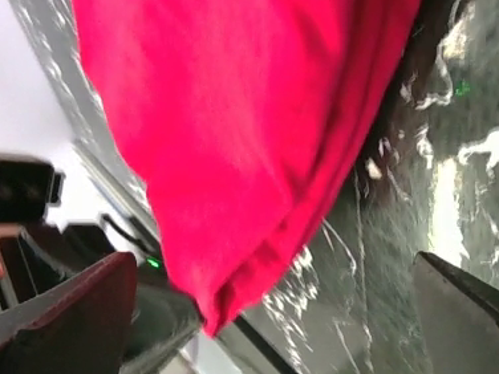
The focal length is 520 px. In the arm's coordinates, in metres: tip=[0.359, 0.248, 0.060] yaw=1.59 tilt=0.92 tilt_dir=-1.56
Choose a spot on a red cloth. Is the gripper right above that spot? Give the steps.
Red cloth: at (244, 0)
Where the gripper would land: (400, 177)
Offset right in the image ≈ -0.029 m
Offset up in the image ≈ 0.063 m
Image right, in the arm's axes = (cos(yaw), sin(yaw)) = (cos(1.59), sin(1.59)) = (-0.019, 1.000)
Image up, in the arm's axes = (-sin(yaw), cos(yaw)) = (-1.000, -0.019)
Move = offset right * image right + offset up * image up = -0.029 * (-0.019, 1.000) + 0.063 * (-1.000, -0.019) = (-0.062, -0.030) m
New position = tip + move = (0.359, 0.248) + (-0.062, -0.030) = (0.297, 0.218) m
Distance to move = sqrt((-0.062)^2 + (-0.030)^2) = 0.069 m
Lined up (within 0.02 m)? 0.069 >= 0.02, so no
